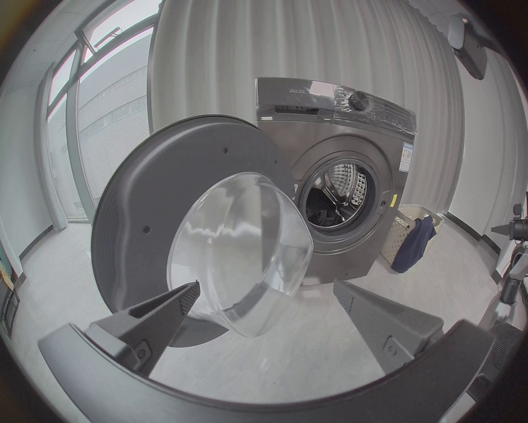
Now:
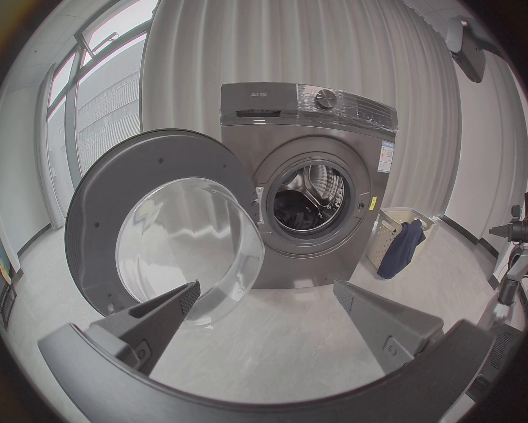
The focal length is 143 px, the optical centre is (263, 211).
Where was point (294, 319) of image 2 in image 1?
[319, 315]
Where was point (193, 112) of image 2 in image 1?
[207, 108]
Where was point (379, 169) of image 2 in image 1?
[400, 169]
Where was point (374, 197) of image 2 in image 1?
[395, 195]
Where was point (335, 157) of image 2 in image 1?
[365, 157]
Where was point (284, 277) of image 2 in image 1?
[308, 273]
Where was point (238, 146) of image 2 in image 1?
[275, 142]
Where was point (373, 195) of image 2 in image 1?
[394, 193]
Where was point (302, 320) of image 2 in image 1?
[327, 315]
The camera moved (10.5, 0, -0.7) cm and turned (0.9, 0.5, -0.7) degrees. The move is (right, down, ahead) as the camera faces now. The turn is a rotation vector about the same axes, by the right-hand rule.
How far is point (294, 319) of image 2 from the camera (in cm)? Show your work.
Match in image 1: (319, 315)
Lens distortion: too large to triangulate
Estimated depth ≈ 53.6 cm
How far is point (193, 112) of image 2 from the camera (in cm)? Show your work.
Match in image 1: (207, 108)
Lens distortion: too large to triangulate
Estimated depth ≈ 73.8 cm
